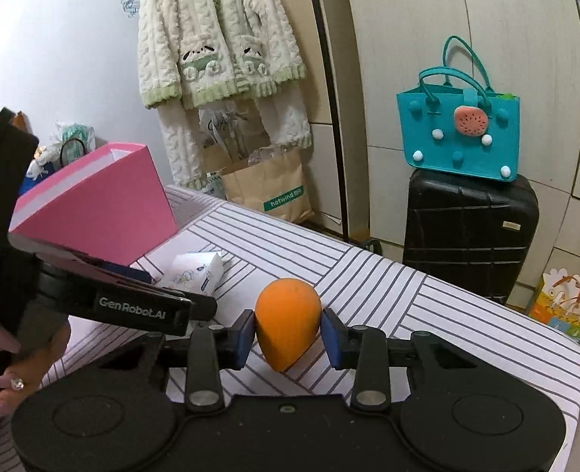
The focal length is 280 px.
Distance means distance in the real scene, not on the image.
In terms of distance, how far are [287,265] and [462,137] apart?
0.554 metres

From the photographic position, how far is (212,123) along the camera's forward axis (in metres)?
1.320

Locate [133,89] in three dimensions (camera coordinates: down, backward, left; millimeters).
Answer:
(-751, -1127, 777)

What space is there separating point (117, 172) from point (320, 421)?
0.917ft

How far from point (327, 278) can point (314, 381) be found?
8.8 cm

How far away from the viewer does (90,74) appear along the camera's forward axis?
93.6 cm

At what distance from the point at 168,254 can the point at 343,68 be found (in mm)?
985

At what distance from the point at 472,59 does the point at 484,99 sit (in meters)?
0.207

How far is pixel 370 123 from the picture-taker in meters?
0.835

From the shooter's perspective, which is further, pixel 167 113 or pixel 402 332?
pixel 167 113

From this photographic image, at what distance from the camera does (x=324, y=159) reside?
3.887 ft

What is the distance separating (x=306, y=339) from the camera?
0.131 metres

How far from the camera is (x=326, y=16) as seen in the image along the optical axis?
0.803m

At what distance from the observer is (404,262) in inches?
30.20

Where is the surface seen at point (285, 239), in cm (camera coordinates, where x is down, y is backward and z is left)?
(0.4, -27.0, 0.5)

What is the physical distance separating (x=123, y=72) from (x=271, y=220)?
1.360 meters

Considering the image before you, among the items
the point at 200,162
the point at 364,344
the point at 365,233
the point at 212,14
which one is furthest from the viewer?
the point at 365,233

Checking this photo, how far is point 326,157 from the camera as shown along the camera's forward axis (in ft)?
3.834

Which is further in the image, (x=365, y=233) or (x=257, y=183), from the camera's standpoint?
(x=365, y=233)

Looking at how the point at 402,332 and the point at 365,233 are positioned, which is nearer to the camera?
the point at 402,332

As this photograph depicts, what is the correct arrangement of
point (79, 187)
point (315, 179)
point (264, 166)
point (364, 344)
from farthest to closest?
point (315, 179) → point (264, 166) → point (79, 187) → point (364, 344)

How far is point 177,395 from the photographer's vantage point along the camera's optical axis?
14.5 centimetres

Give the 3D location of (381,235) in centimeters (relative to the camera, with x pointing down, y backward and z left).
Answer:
(-0.4, -105.4, -35.2)
